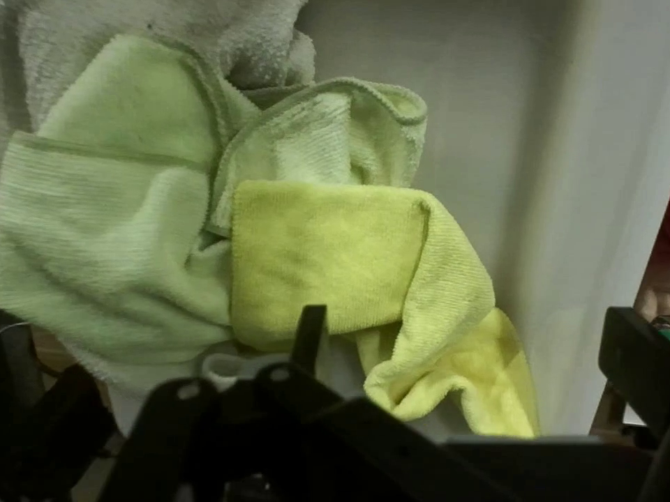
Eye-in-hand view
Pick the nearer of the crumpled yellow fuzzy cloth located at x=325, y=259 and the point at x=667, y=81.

the point at x=667, y=81

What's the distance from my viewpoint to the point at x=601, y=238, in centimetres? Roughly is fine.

23 centimetres

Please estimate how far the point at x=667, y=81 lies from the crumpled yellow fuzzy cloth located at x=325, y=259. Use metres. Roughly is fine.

0.17 metres

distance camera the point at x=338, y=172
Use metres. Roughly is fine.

0.27 metres

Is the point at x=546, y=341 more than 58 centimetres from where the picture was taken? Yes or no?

no

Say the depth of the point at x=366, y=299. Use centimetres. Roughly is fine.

27 centimetres

